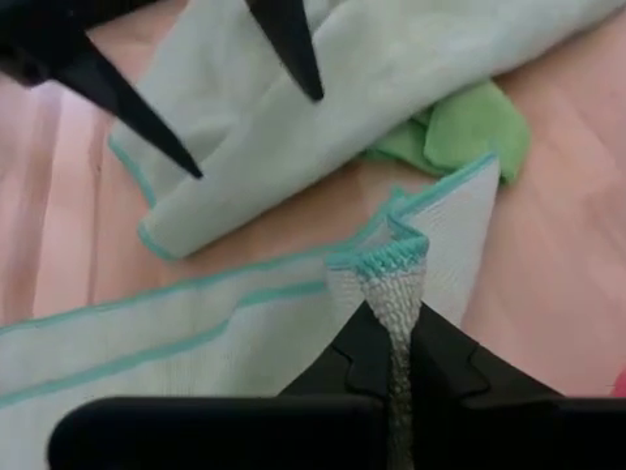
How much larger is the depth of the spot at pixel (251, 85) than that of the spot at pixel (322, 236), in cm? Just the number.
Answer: 5.2
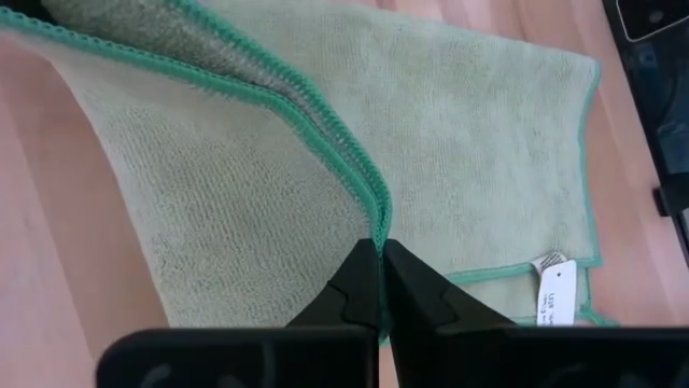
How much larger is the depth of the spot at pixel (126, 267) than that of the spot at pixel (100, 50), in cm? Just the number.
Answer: 3.5
